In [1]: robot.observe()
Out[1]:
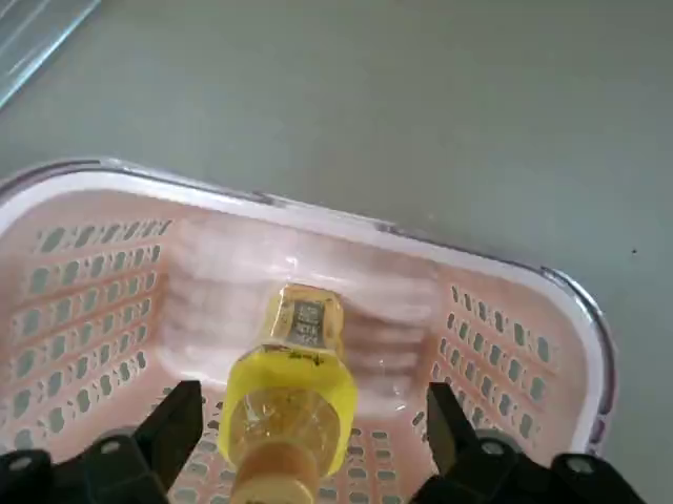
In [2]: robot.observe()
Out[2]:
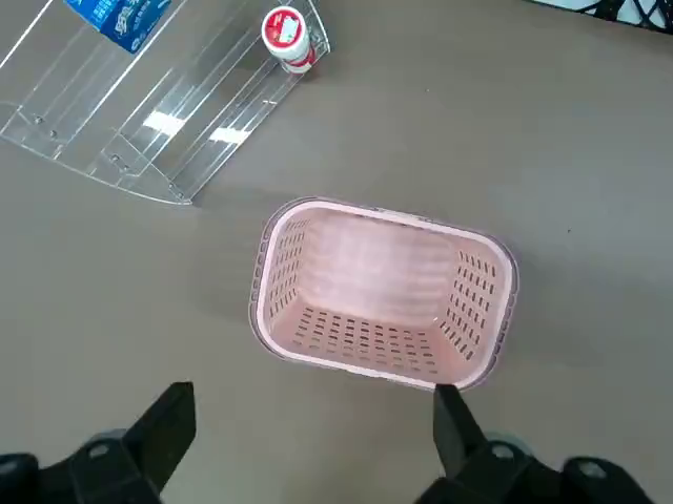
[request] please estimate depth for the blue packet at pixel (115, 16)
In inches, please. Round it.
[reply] Its depth is about 14 inches.
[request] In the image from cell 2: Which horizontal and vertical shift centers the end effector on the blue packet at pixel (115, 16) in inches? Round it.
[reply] Move 8 inches left and 10 inches up to align with the blue packet at pixel (115, 16).
